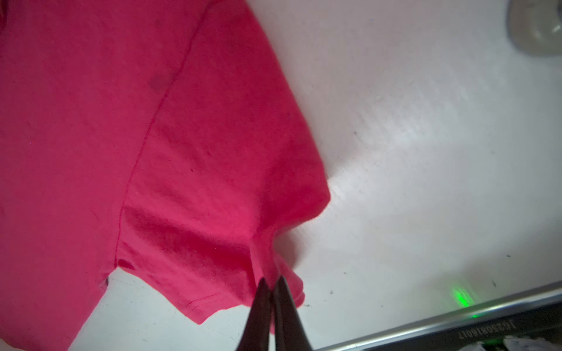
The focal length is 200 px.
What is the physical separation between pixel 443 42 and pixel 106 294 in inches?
13.23

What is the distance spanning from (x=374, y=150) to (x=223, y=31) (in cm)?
9.0

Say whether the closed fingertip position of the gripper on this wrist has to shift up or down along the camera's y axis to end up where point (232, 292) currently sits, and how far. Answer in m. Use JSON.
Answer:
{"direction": "down", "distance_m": 0.033}

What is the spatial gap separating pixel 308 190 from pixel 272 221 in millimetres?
30

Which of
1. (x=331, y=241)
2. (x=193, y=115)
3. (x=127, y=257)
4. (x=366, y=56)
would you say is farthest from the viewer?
(x=127, y=257)

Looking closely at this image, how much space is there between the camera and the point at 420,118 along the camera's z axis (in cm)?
9.1

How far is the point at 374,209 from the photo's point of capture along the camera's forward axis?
11.6cm

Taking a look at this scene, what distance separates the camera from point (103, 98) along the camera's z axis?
111 millimetres

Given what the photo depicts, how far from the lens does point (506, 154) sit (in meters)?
0.09

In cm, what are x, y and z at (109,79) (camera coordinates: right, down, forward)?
(-8.8, -4.8, 10.6)

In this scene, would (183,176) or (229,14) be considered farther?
(183,176)

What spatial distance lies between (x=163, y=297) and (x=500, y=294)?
277mm

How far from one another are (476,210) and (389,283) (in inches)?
2.71

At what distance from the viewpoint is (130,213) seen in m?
0.14

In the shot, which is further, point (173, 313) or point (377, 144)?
point (173, 313)

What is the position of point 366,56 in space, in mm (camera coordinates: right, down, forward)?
(41, -47, 85)

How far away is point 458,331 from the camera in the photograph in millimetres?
130

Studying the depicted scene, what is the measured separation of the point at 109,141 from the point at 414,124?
17.1 cm

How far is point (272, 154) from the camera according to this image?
10.8 cm

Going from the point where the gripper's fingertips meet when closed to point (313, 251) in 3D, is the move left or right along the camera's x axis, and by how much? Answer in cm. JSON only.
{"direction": "right", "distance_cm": 3.0}

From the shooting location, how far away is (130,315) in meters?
0.23

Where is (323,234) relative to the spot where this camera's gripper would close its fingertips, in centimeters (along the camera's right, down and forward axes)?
(3.4, -1.3, 3.6)

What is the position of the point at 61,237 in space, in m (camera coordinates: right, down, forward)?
(-0.195, 0.055, 0.181)

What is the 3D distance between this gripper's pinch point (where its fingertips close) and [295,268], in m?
0.06

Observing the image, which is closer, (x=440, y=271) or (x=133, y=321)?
(x=440, y=271)

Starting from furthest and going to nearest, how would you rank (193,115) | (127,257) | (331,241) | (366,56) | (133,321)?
(133,321), (127,257), (331,241), (193,115), (366,56)

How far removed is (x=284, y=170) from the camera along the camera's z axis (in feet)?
0.36
